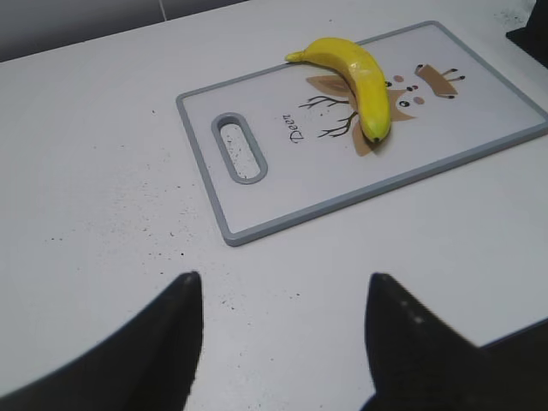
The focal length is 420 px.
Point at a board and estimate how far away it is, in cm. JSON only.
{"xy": [282, 183], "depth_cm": 41.3}
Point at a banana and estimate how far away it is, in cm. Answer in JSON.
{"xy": [355, 72], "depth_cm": 45.4}
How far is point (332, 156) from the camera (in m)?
0.43
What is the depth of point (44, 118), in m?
0.50
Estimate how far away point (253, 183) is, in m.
0.42
